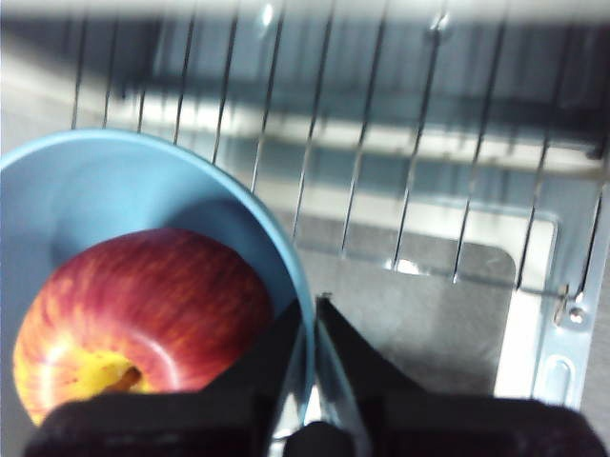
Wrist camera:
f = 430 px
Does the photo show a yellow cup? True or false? false
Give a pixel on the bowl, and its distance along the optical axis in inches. (86, 191), 6 inches
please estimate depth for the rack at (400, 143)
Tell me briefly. I'd estimate 10 inches.
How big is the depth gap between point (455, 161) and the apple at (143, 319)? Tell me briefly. 5 inches.
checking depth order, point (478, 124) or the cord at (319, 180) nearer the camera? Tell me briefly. I don't see any cord in this image.
